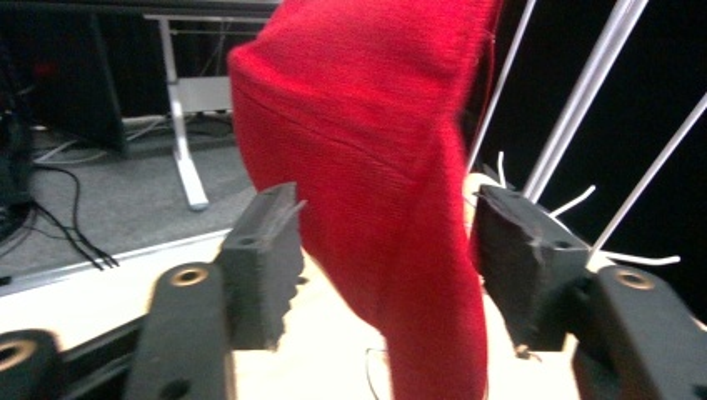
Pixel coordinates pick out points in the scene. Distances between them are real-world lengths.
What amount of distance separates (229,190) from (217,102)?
38.4cm

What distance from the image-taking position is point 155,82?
5.664 ft

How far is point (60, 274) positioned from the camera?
105.7 centimetres

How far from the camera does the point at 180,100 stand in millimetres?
1442

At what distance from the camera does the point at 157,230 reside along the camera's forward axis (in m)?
1.253

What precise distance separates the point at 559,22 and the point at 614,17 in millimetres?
1260

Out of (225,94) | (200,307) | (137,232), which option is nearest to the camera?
(200,307)

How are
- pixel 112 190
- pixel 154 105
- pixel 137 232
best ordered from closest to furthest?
pixel 137 232, pixel 112 190, pixel 154 105

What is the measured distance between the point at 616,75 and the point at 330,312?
1.205 metres

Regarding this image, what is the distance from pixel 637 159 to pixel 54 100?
204.0 cm

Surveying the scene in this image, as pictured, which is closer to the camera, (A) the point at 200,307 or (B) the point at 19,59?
(A) the point at 200,307

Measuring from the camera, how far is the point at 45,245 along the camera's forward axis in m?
1.133

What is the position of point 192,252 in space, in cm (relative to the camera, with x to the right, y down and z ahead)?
(-20.6, 6.9, 46.7)

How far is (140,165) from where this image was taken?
1528mm

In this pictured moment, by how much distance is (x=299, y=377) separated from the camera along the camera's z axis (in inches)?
14.18

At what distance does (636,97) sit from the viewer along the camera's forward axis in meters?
1.051

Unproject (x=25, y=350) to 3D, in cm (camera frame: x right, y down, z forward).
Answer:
(-4.8, 2.2, 5.3)

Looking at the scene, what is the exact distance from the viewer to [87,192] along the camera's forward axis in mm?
1350

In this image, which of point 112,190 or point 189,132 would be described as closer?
point 112,190

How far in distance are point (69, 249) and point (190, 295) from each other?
4.544 ft

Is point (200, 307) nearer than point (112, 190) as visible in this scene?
Yes

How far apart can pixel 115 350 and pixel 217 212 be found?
1.388 metres

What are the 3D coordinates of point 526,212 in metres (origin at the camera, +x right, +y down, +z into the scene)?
(0.042, 0.003, 0.087)
